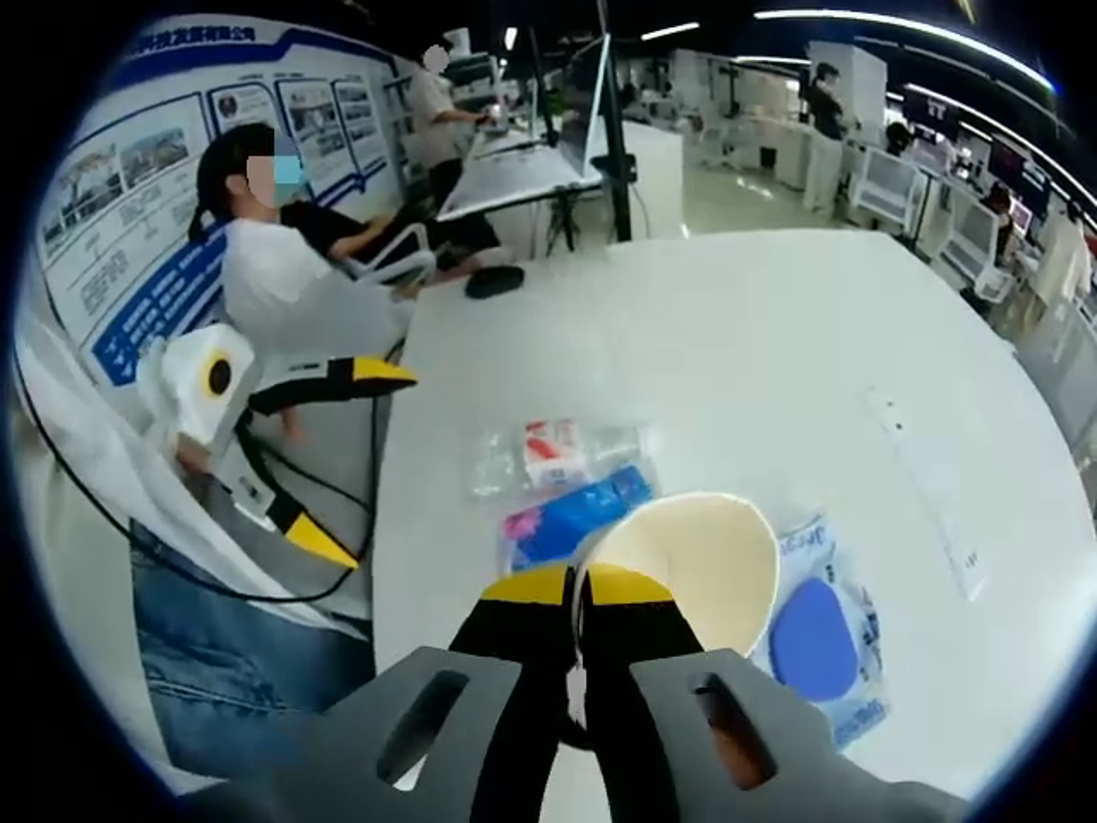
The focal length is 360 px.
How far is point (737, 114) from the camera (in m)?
3.144
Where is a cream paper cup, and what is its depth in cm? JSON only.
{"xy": [707, 544], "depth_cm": 11.6}
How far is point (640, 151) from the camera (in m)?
1.587
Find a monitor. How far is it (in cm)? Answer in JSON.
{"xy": [580, 120], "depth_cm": 47.8}
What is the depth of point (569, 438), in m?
0.295
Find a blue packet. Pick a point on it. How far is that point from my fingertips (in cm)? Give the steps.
Where the fingertips would meet: pixel (597, 549), depth ≈ 12.8 cm
Blue packet: pixel (545, 532), depth ≈ 28.7 cm
Forward = object depth − fingertip depth = 28.7 − 12.8 = 15.9 cm
Right of the fingertips ≈ -2.9 cm
Down from the fingertips ≈ 5.3 cm
Straight-line distance = √(forward² + right² + down²) = √(15.9² + (-2.9)² + 5.3²) = 17.0 cm
